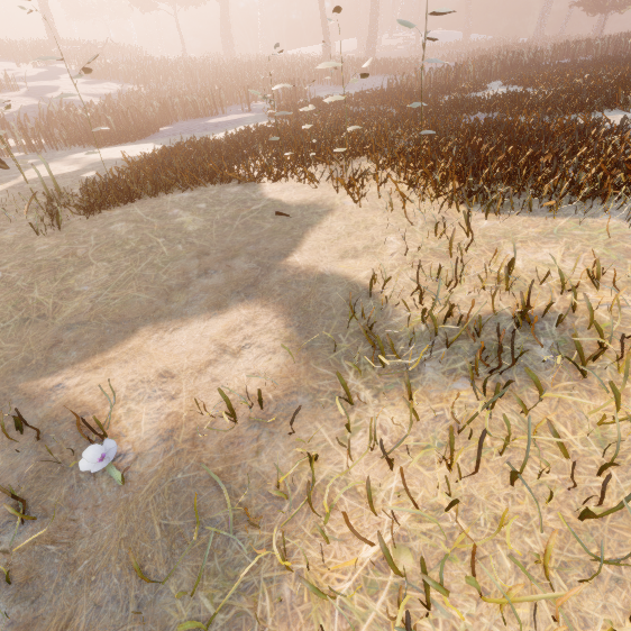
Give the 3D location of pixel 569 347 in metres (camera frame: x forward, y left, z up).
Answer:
(2.78, -1.93, -0.24)

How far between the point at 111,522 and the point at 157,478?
0.36 metres

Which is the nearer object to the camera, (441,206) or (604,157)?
(441,206)

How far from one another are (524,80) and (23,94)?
25843 mm

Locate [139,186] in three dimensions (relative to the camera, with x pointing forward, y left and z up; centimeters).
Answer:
(678, 339, 249)

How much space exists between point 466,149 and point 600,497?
19.5ft

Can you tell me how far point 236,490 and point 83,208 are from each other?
604 centimetres

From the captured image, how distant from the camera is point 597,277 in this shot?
3.12 metres

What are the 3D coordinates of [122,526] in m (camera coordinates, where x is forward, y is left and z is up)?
(2.39, 1.27, -1.39)

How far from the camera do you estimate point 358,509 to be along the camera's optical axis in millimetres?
2200

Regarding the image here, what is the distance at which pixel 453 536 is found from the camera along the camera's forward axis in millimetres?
1979

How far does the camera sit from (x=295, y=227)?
512 centimetres

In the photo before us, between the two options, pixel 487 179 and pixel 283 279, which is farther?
pixel 487 179

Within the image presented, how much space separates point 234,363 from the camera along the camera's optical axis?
337 cm

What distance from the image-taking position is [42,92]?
67.4 feet

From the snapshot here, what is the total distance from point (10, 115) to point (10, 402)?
2083 centimetres

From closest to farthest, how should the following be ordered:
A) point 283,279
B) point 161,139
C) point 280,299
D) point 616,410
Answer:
1. point 616,410
2. point 280,299
3. point 283,279
4. point 161,139

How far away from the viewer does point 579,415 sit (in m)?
2.36

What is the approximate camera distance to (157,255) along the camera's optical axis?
4884 mm

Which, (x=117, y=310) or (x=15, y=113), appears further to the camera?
(x=15, y=113)

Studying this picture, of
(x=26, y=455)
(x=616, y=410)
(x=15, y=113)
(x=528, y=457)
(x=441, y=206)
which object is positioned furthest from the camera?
(x=15, y=113)

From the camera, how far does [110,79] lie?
24.7 meters

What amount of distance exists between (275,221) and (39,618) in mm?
4617
